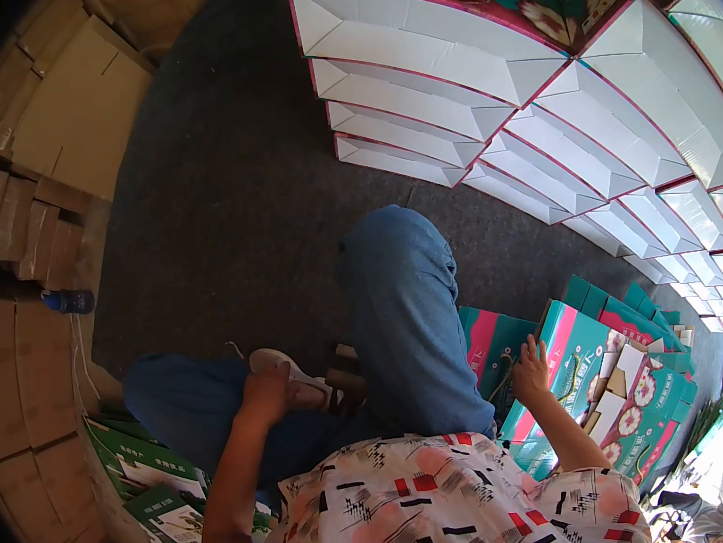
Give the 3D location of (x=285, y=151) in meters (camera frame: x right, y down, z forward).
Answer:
(-0.211, -0.330, 0.735)

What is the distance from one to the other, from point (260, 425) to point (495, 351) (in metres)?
0.529

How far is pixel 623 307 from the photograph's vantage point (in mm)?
556

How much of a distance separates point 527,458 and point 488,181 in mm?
717

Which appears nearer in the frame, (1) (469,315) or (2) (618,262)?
(1) (469,315)

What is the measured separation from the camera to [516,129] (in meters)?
0.453

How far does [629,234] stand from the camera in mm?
550

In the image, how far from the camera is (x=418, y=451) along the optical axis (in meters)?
0.266

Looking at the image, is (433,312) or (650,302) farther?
(650,302)

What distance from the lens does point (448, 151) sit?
56.6 cm

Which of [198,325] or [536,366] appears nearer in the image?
[536,366]

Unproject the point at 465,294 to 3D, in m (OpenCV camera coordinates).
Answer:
(0.264, 0.057, 0.704)

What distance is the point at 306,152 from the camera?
735 mm

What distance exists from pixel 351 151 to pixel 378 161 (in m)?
0.075

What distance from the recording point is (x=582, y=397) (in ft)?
1.675

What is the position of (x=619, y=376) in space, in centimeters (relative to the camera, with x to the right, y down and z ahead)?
(65.6, 26.6, 48.3)

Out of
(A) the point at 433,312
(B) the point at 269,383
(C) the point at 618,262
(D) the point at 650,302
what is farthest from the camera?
(C) the point at 618,262

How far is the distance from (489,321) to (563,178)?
378 mm

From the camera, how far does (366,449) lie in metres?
0.284

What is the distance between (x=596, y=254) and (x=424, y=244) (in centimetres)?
85.6

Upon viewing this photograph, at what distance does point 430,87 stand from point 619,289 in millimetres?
891

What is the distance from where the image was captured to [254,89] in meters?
0.749

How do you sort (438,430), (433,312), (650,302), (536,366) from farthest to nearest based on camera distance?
(650,302) > (536,366) > (438,430) > (433,312)
